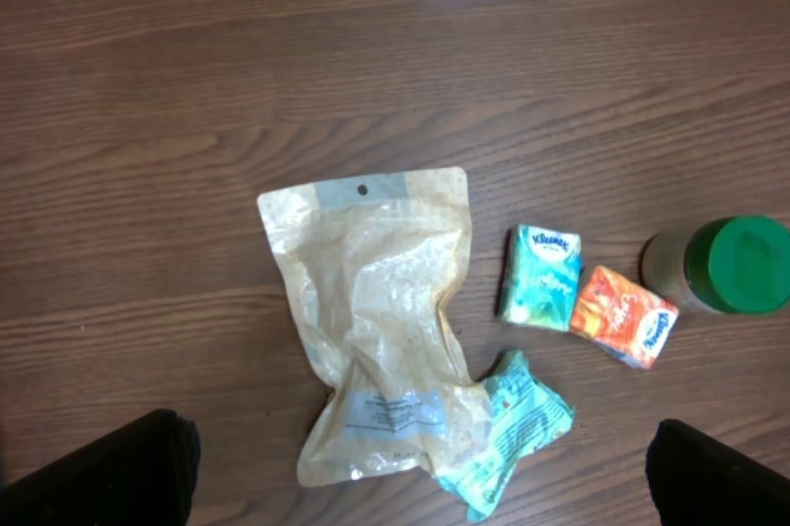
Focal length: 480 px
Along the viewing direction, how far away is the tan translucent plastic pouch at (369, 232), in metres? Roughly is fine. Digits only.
0.34

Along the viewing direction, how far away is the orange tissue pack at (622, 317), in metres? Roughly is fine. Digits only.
0.37

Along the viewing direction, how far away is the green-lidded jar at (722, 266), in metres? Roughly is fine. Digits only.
0.31

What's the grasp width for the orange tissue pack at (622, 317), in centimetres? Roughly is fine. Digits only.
7

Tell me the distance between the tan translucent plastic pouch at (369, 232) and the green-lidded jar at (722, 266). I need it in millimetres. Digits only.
237

